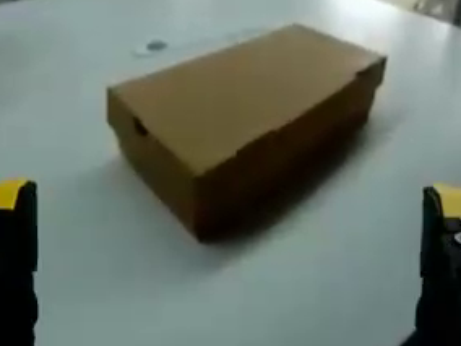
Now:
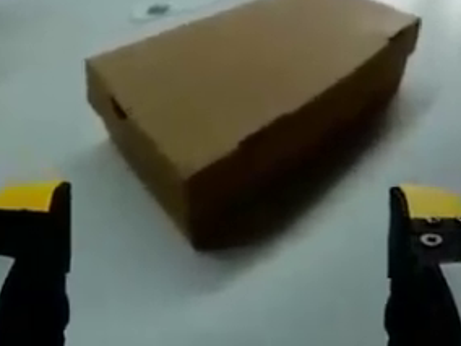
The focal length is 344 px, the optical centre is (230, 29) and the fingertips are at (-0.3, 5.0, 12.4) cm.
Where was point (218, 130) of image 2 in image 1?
[220, 141]
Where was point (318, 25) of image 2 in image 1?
[299, 62]
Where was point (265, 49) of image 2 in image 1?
[252, 84]
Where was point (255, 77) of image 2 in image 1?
[246, 105]
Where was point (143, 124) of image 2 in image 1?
[161, 138]
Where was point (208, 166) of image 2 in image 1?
[212, 169]
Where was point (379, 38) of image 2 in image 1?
[349, 73]
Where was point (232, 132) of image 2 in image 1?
[232, 143]
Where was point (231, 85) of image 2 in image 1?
[227, 111]
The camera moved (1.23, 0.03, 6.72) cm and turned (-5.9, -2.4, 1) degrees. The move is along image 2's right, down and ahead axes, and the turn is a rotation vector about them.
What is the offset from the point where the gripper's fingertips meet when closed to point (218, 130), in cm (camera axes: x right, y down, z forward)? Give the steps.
In image 1: (220, 141)
Lens distortion: too large to triangulate
Depth ≈ 20.0 cm
Right of the camera ≈ -0.8 cm
Down from the camera ≈ 6.1 cm
From the fingertips = (right, down, depth) - fingertips = (-0.8, 6.1, 20.0) - (-0.3, 5.0, 12.4) = (-0.5, 1.1, 7.6) cm
Is that point where the fingertips would close? no
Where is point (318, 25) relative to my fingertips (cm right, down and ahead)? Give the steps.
In image 1: (299, 62)
Lens distortion: small
With the camera's turn undone = (299, 62) rotated by (5.9, 2.4, -1) degrees = (314, 25)
Shift in x = 314 - 318 = -4 px, too small to triangulate
Depth ≈ 32.0 cm
Right of the camera ≈ 8.4 cm
Down from the camera ≈ -0.4 cm
From the fingertips = (right, down, depth) - fingertips = (8.4, -0.4, 32.0) - (-0.3, 5.0, 12.4) = (8.7, -5.4, 19.6) cm
Is that point where the fingertips would close? no
